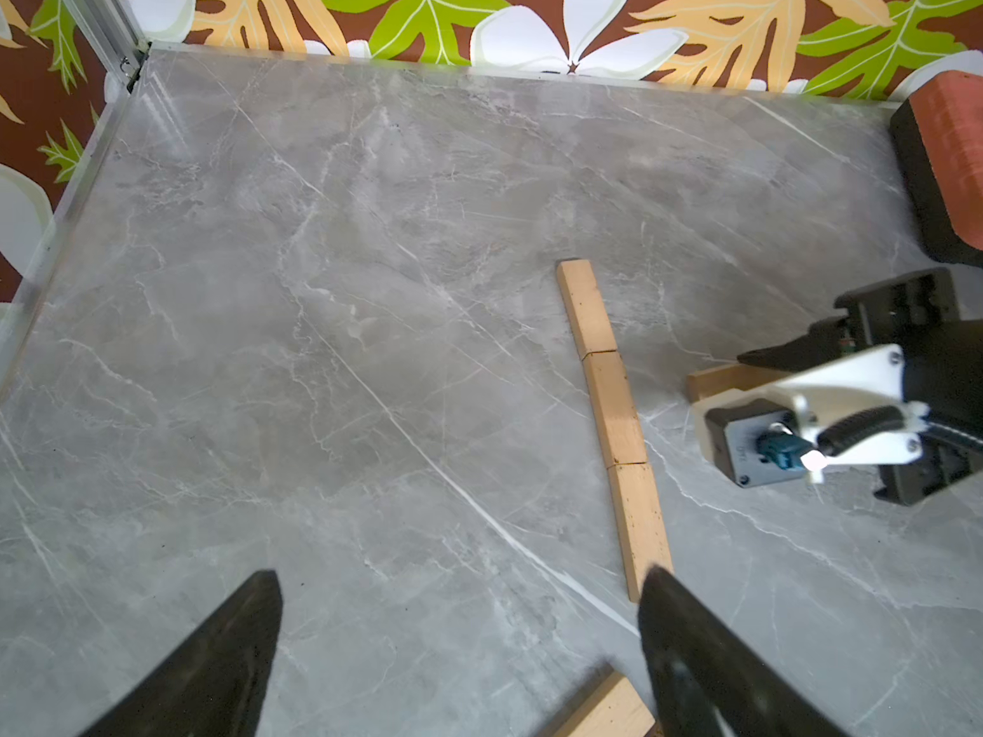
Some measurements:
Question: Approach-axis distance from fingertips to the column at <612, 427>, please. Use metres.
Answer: I'd say 0.175 m.

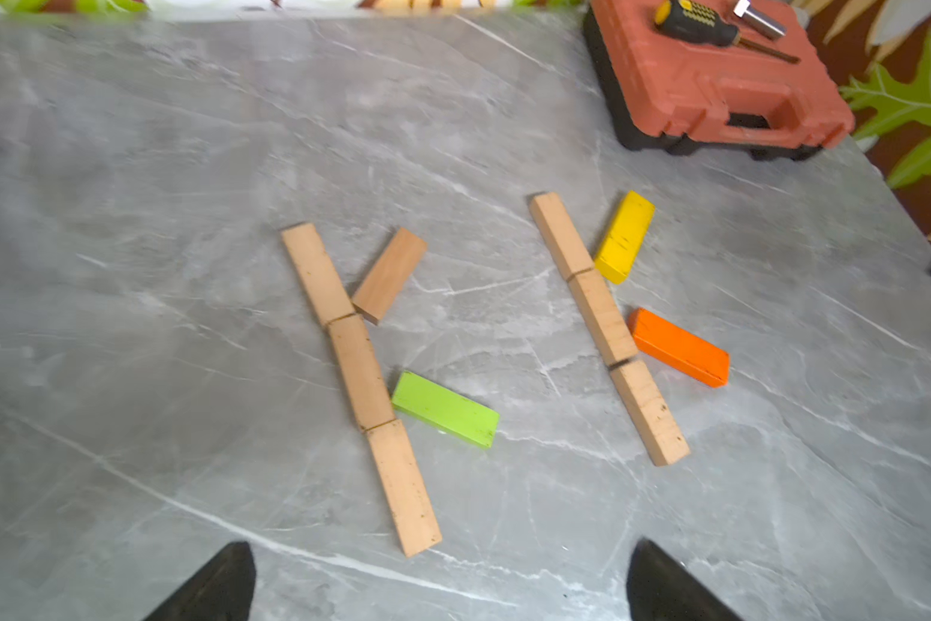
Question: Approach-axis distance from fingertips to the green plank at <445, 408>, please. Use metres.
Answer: I'd say 0.168 m.

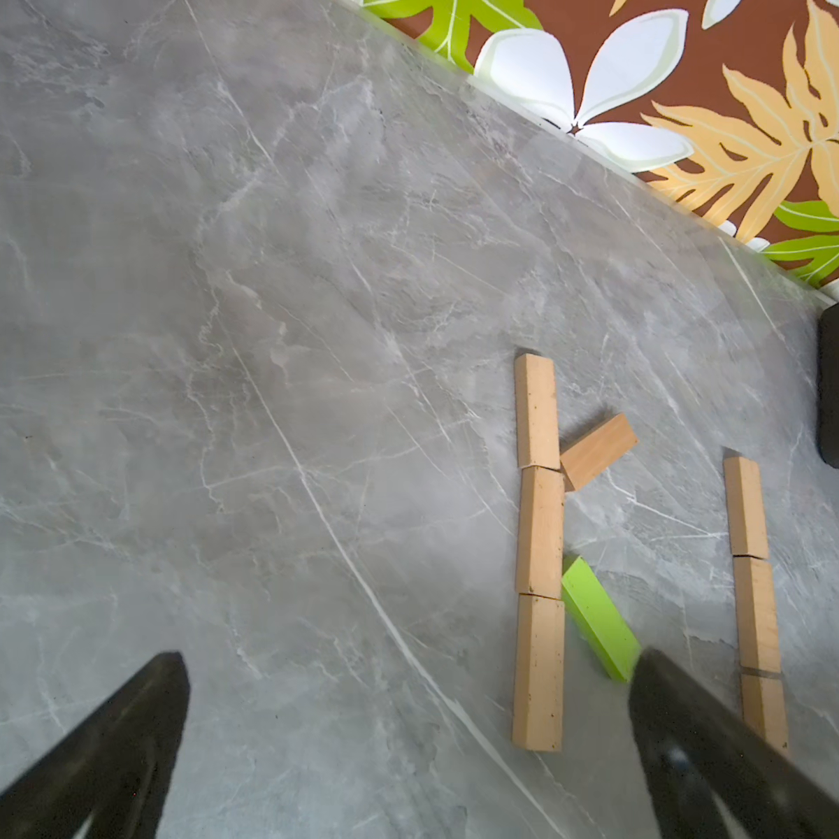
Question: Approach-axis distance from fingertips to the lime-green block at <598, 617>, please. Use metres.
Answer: I'd say 0.152 m.

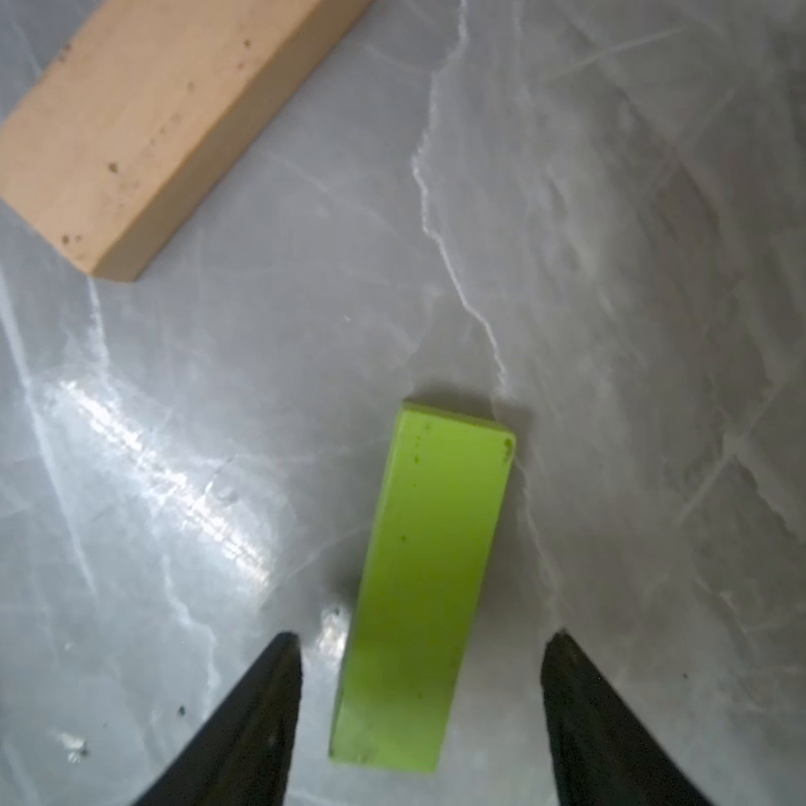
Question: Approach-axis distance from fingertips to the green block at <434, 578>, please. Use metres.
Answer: I'd say 0.007 m.

